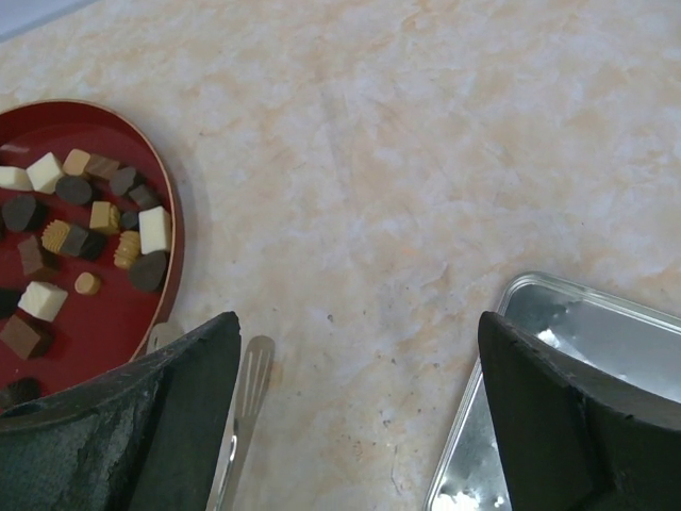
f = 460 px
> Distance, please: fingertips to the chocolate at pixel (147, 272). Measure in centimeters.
Distance is 27 cm.
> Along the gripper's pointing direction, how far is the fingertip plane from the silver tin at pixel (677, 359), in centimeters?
Around 6 cm to go.
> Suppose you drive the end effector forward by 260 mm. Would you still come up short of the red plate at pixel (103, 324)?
No
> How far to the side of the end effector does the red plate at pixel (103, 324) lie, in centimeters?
Approximately 21 cm left.
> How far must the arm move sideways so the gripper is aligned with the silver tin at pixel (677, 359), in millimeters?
About 198 mm right, I think.
